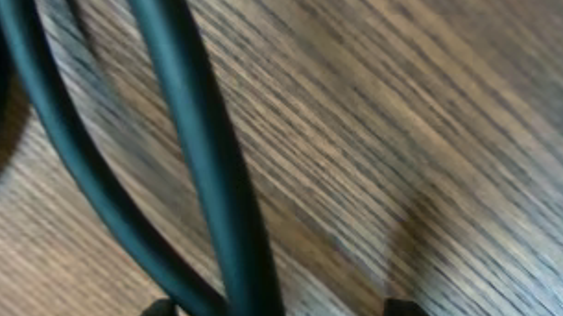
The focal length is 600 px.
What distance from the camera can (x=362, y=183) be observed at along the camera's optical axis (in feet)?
0.320

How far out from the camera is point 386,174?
9.6cm

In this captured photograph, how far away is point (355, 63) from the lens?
0.091m

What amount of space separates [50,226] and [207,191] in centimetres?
6.4

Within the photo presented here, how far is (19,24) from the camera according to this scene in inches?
3.64

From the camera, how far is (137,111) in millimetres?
100

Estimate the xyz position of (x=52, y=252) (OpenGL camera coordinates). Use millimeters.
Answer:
(-43, -17, -114)

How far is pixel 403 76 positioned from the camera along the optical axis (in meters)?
0.090

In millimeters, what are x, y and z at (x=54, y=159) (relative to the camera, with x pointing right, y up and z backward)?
(-40, 0, -106)

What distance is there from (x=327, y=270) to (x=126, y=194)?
37 millimetres

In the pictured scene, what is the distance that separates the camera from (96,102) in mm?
101

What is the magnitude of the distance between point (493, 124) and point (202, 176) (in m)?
0.051

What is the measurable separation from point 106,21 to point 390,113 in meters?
0.048

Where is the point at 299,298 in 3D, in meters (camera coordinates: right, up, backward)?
(0.003, -0.025, -0.108)

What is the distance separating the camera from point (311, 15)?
8.9 cm

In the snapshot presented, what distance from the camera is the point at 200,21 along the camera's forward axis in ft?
0.303

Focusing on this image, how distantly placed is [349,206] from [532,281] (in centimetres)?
3.2

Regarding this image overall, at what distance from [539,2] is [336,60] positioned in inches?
1.19
